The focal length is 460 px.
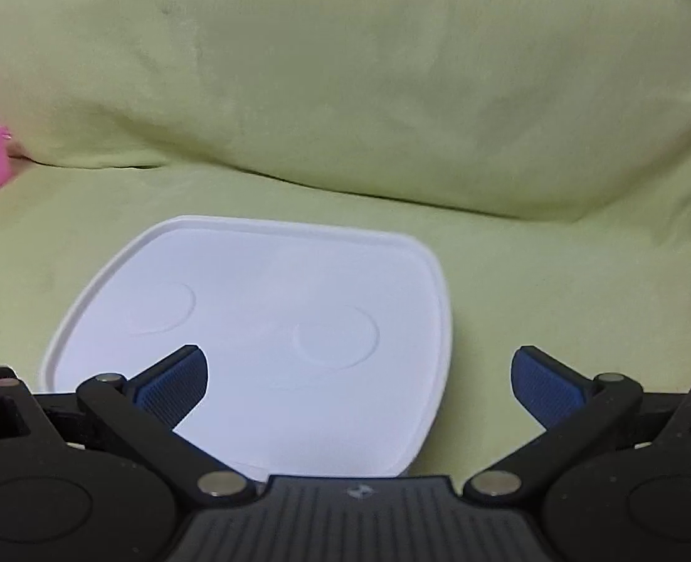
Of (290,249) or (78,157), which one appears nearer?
(290,249)

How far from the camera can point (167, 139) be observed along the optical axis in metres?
0.79

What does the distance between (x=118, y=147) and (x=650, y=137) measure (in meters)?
0.93

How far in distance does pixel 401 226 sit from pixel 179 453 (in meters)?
0.60

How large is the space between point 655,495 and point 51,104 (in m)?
1.09

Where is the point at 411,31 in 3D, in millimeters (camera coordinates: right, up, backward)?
(84, 318, -535)

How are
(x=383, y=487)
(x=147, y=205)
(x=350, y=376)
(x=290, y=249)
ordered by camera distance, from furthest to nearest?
(x=147, y=205), (x=290, y=249), (x=350, y=376), (x=383, y=487)

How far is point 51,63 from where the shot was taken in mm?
763

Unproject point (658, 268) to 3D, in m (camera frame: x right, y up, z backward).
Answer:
(0.436, 0.007, -0.551)

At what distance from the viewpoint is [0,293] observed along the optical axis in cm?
54.6

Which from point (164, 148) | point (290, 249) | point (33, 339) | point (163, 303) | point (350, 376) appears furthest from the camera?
point (164, 148)

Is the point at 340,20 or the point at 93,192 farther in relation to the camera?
the point at 93,192

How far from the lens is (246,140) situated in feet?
2.40

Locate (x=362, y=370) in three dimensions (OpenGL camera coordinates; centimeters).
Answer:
(1.1, -5.8, -29.9)

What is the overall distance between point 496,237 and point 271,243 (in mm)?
352

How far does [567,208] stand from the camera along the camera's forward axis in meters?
0.62

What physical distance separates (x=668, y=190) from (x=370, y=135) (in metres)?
0.45

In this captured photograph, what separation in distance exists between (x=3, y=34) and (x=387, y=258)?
1.09 meters

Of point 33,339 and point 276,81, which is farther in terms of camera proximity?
point 276,81

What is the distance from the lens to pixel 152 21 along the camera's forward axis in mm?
668

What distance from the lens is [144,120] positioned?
770 millimetres

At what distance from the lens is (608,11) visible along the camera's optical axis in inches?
17.01

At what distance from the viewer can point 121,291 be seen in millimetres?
363
